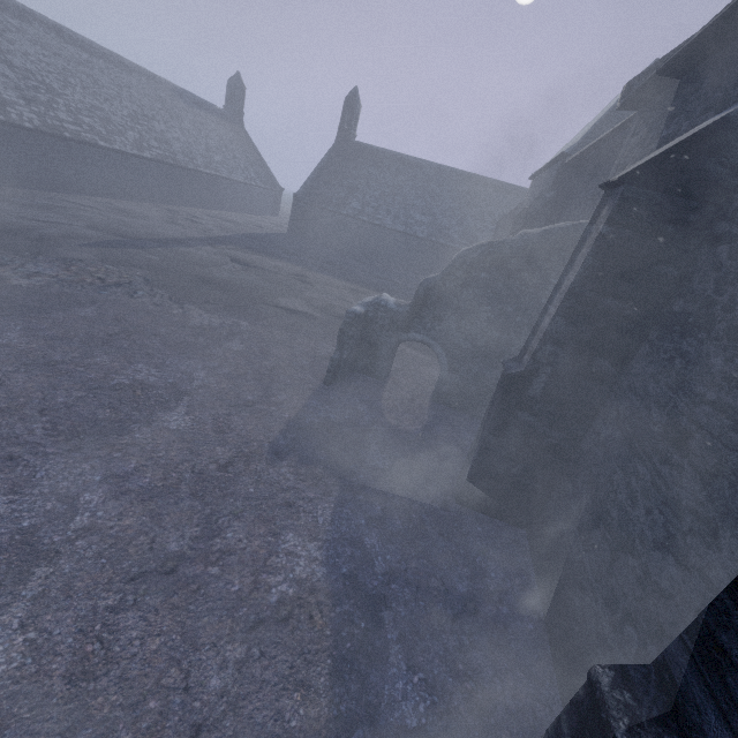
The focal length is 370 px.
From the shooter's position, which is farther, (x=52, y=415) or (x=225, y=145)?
(x=225, y=145)

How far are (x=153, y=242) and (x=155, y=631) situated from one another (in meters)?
16.8

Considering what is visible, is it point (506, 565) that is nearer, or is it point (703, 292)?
point (703, 292)

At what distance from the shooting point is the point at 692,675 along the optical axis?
4.38ft

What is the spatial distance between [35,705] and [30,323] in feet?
23.5

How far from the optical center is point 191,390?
6703mm

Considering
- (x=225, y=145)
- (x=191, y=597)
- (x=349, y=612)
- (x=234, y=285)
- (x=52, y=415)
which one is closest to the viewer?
(x=191, y=597)

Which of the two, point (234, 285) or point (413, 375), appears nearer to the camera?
point (413, 375)

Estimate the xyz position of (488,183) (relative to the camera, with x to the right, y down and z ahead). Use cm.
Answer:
(1072, -1663, 3316)

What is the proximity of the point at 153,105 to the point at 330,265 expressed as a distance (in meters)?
21.4

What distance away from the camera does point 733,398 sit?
9.45 ft

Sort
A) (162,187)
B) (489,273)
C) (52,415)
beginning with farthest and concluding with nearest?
(162,187), (489,273), (52,415)

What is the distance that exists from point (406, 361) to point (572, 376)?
650 cm

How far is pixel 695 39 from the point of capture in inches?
191

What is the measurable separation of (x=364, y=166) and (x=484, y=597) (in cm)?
3577

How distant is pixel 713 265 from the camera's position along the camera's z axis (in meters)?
3.63

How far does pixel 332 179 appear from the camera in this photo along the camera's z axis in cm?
3253

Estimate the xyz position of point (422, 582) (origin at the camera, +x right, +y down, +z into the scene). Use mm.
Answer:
(636, 2538, 4379)

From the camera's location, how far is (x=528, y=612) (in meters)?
4.40

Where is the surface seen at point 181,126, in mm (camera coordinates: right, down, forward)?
(-15861, -20546, 31234)

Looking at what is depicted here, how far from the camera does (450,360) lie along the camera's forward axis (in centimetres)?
862

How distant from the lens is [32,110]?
19.3 m

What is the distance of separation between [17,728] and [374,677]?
8.55 ft
